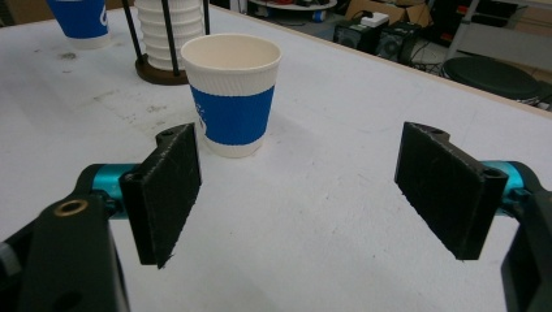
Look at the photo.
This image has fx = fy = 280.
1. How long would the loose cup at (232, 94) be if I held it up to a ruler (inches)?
The longest side of the loose cup at (232, 94) is approximately 4.3 inches.
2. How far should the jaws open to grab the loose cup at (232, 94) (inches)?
In reality, the loose cup at (232, 94) is 2.5 inches wide.
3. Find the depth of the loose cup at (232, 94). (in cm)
The distance between the lens and the loose cup at (232, 94) is 21.5 centimetres.
